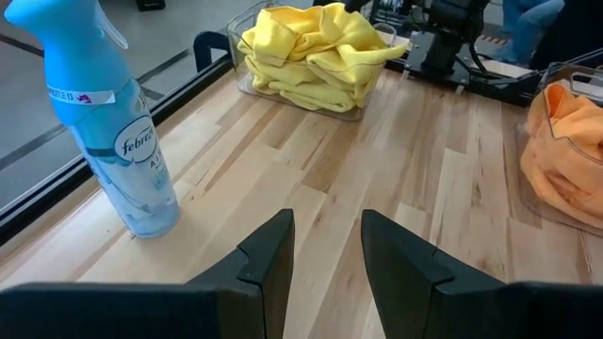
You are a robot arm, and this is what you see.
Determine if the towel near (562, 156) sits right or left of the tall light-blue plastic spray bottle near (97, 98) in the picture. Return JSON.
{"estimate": "right"}
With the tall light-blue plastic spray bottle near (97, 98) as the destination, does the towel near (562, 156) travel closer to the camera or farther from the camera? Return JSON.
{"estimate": "closer"}
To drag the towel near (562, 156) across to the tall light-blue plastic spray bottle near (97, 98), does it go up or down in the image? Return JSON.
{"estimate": "up"}
